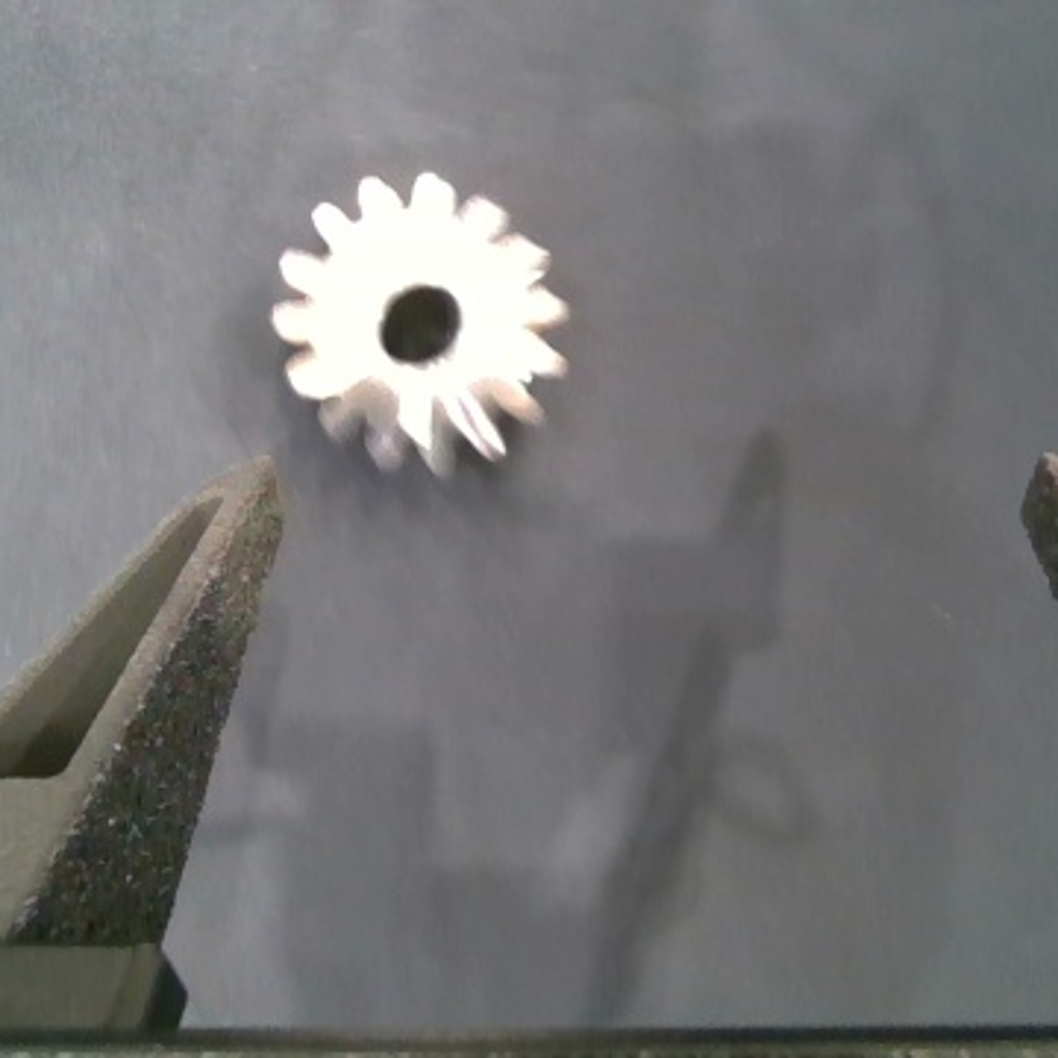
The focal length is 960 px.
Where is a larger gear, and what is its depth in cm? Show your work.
Position in the image: (415, 318)
Endpoints: (312, 218), (509, 415)
Size in pixels = sqrt((509 - 312)^2 + (415 - 218)^2) = 279 px
Real size: about 4.8 cm
Depth = focal length * real size / size in pixels = 960 * 4.8 / 279 = 16.5 cm
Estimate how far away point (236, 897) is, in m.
0.22
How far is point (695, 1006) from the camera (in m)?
0.25
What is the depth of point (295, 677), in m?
0.21
